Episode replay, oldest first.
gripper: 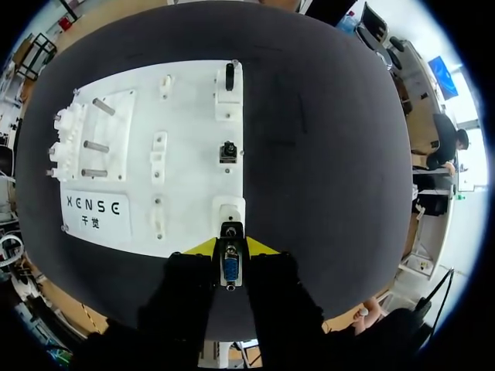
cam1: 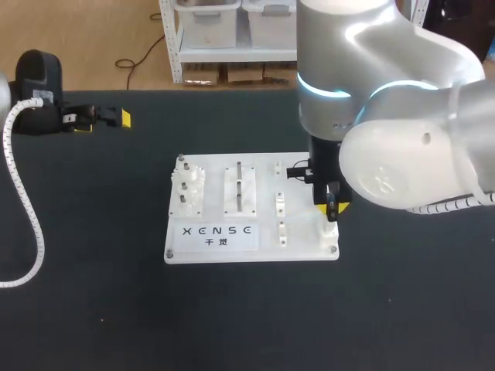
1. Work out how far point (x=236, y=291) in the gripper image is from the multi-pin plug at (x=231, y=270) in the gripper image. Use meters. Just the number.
0.136
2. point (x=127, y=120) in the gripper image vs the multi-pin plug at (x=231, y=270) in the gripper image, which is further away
point (x=127, y=120) in the gripper image
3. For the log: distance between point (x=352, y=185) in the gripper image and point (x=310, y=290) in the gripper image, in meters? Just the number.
0.182
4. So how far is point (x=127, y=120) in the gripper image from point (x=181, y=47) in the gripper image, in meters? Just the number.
0.140
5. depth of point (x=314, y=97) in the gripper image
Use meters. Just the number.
0.203
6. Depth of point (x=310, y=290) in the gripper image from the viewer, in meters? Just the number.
0.204
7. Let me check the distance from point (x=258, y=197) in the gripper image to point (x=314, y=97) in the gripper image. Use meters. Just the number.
0.170
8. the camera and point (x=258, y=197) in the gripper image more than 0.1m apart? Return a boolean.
true
